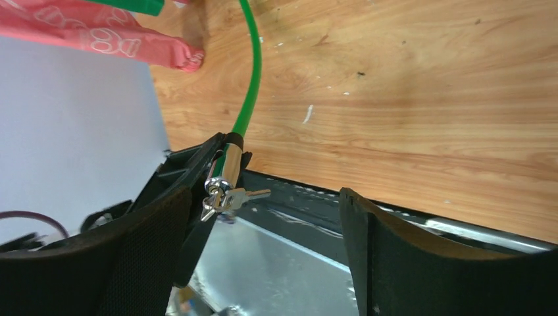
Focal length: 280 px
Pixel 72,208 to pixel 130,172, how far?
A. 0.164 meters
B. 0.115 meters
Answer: A
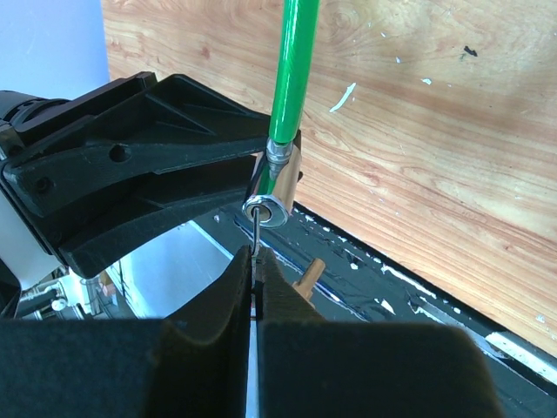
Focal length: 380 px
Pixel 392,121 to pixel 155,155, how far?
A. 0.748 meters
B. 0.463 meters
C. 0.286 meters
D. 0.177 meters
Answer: D
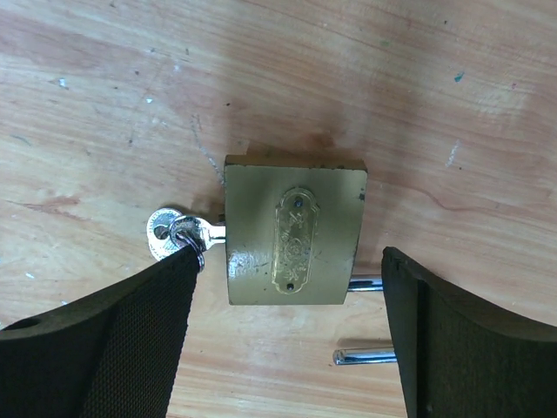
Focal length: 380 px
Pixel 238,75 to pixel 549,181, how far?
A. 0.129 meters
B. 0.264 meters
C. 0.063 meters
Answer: A
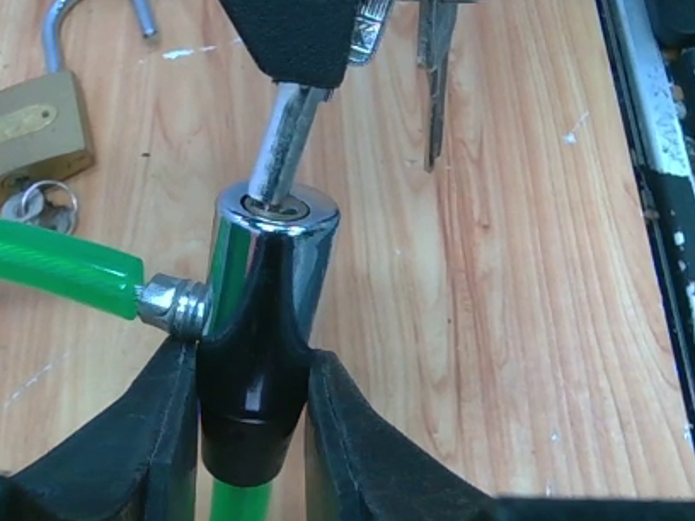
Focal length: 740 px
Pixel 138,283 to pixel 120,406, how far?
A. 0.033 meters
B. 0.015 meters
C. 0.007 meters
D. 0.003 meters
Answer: A
